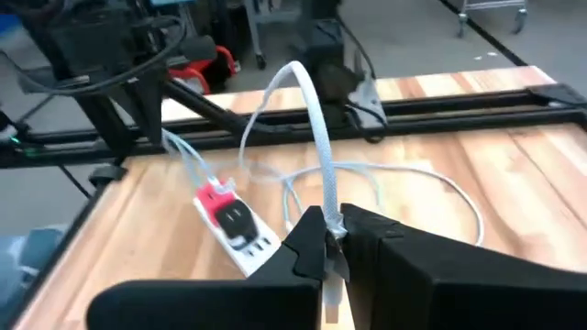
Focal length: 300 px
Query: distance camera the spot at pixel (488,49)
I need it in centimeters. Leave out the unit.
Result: 217.7
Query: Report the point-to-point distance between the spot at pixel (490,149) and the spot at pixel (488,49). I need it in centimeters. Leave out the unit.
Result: 226.2
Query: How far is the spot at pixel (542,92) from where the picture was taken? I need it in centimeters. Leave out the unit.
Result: 47.1
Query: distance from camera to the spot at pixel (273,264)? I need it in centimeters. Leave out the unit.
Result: 6.3
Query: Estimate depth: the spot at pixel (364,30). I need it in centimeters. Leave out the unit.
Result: 268.9
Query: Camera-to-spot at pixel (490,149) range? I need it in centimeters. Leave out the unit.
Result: 42.3
